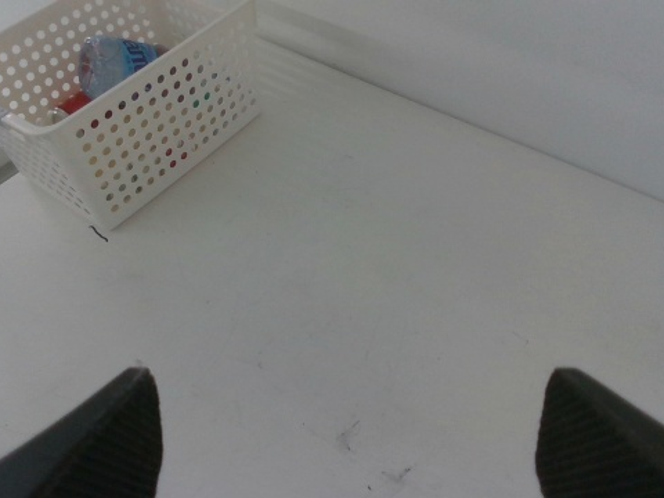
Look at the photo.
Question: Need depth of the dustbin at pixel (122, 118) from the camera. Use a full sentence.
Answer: The distance between the camera and the dustbin at pixel (122, 118) comes out to 55.8 cm.

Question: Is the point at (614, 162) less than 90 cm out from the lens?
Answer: Yep

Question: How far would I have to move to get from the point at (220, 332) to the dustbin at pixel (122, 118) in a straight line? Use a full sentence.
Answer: As the crow flies, the point at (220, 332) to the dustbin at pixel (122, 118) is 21.1 cm.

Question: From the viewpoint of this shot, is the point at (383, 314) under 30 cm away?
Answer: Nope

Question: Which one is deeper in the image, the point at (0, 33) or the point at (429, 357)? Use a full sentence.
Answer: Of the point at (429, 357) and the point at (0, 33), the one farther from the camera is the point at (0, 33).

